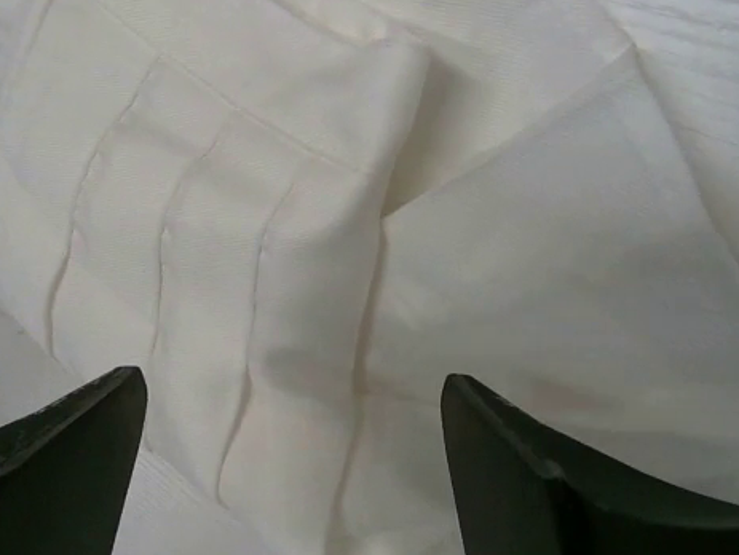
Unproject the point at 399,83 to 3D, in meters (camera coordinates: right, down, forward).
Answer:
(0.009, -0.059, 0.195)

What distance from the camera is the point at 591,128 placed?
0.173 meters

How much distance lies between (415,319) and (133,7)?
16.3cm

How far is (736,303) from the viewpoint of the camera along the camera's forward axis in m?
0.164

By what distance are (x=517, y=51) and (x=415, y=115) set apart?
3.4 centimetres

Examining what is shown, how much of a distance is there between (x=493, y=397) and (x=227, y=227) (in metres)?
0.127

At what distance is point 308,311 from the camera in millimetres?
213

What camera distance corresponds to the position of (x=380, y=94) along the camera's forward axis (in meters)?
0.198

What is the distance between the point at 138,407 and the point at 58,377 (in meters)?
0.203

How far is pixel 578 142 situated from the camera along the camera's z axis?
0.574 feet

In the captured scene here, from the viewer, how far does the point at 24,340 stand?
32.2cm

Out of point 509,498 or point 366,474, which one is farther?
point 366,474

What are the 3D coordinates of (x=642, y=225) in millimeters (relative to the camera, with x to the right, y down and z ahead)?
(71, -13, 171)

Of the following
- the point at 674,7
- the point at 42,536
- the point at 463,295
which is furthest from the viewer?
the point at 463,295

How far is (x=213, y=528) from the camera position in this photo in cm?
27.9

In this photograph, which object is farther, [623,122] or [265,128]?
[265,128]

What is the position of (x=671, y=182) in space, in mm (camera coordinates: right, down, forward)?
(76, -24, 166)

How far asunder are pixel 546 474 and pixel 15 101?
0.972ft

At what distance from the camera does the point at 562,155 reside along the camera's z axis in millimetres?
177

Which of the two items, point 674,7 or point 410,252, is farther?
point 410,252

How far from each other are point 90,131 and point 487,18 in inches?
6.78

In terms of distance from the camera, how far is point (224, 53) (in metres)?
0.224

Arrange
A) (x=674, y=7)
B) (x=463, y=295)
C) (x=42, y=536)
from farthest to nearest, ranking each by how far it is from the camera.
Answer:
(x=463, y=295)
(x=674, y=7)
(x=42, y=536)
